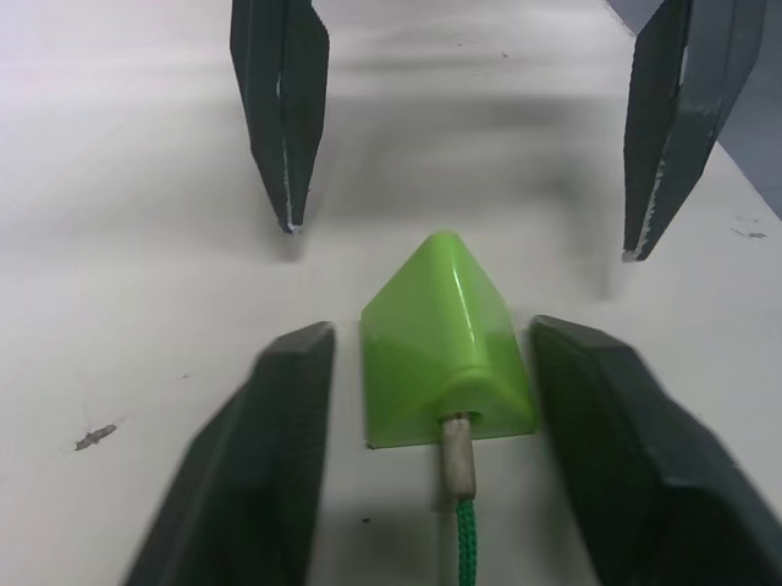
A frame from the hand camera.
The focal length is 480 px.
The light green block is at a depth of 0.078 m.
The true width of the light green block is 0.030 m.
